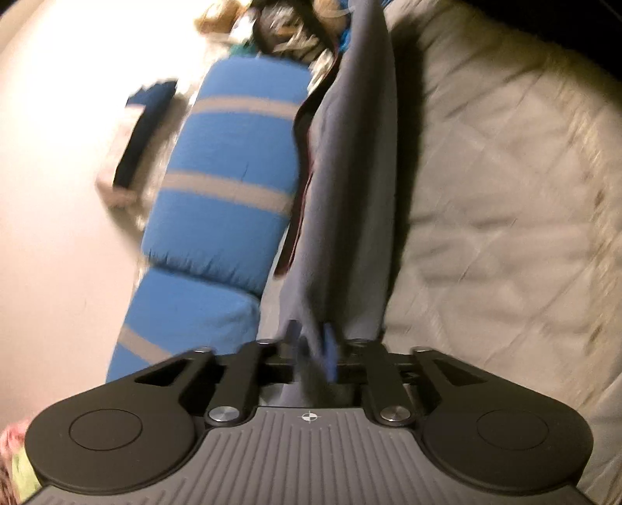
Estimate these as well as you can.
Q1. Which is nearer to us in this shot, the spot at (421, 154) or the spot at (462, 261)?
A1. The spot at (462, 261) sits closer.

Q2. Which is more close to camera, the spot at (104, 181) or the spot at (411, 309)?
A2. The spot at (411, 309) is in front.

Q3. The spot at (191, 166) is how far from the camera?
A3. The camera is 596 millimetres from the spot at (191, 166).

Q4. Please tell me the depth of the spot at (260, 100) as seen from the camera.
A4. Estimated at 603 millimetres.

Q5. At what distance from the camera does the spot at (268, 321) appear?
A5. 506 millimetres.

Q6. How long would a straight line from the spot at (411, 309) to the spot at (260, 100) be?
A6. 625 millimetres or so.

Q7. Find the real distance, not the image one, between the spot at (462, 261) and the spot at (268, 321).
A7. Estimated: 415 millimetres.

